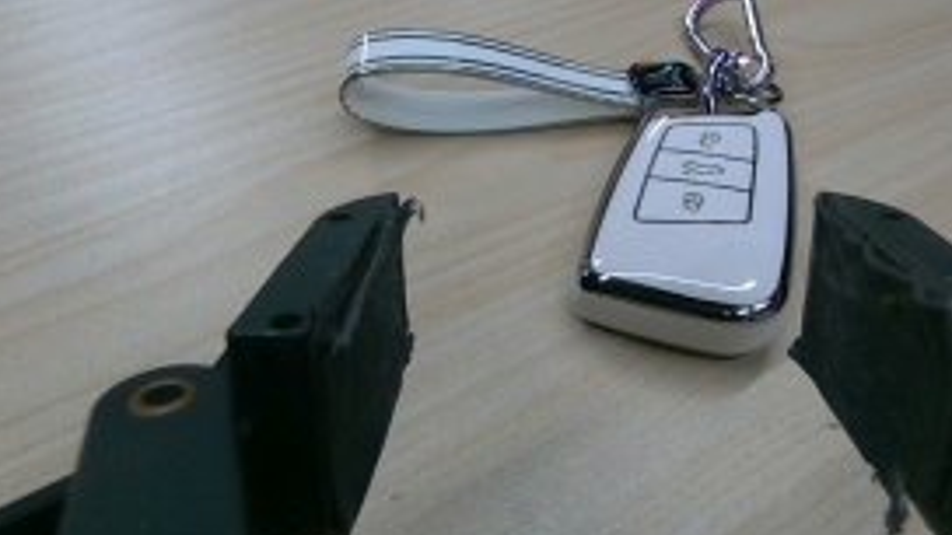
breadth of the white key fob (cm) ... 3.8
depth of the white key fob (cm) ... 14.4
